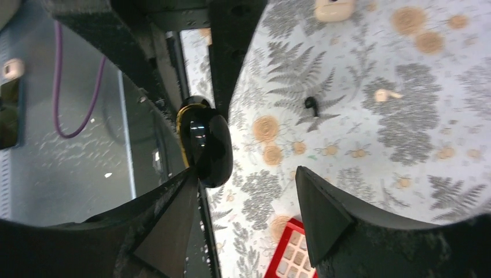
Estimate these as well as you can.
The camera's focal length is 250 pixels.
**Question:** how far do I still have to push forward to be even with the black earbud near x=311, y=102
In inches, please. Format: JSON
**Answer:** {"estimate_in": 7.3}

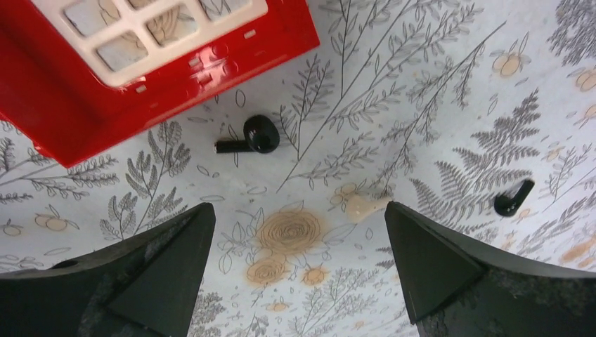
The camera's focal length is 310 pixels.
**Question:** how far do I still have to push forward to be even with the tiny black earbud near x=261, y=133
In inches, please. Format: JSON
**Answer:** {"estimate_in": 0.9}

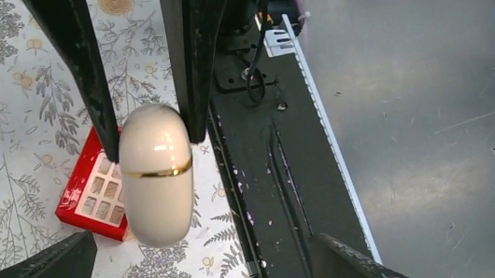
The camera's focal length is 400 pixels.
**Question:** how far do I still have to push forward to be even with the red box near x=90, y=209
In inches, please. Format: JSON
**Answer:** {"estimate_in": 6.1}

